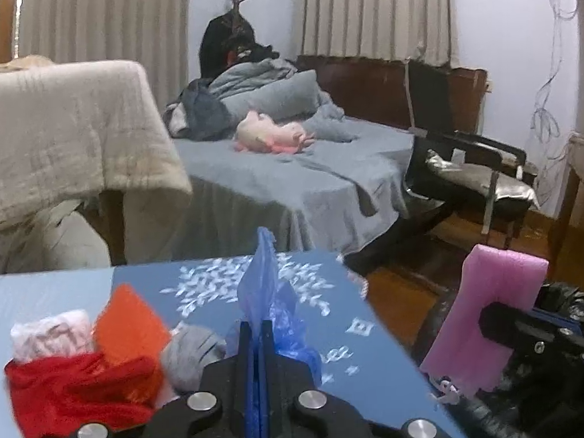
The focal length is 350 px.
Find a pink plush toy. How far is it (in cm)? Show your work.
Pixel: (258, 133)
Edges: (236, 129), (312, 137)
Size in the image = sqrt((312 - 236)^2 + (137 - 129)^2) = 76 px
Real size ≈ 30.1 cm
Distance = focal length * real size / size in the image = 350 * 30.1 / 76 = 138.6 cm
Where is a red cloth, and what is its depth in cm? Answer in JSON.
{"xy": [58, 394], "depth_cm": 22.1}
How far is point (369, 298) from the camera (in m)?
1.268
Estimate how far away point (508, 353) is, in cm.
13.2
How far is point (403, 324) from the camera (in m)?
1.122
